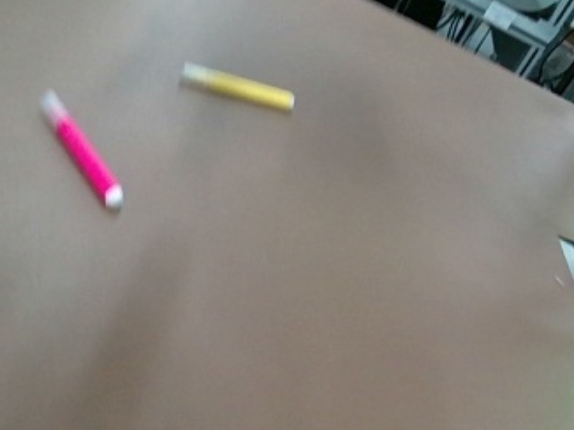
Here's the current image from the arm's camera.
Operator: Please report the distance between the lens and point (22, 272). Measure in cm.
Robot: Looks like 45.9 cm.
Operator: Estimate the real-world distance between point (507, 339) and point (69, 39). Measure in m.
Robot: Just about 0.532 m.
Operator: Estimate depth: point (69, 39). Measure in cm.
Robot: Somewhere near 72.4 cm.
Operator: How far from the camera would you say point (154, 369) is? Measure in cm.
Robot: Around 44.0 cm.
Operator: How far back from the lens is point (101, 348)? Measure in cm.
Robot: I'd estimate 43.7 cm.
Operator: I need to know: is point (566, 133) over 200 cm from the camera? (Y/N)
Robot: N.
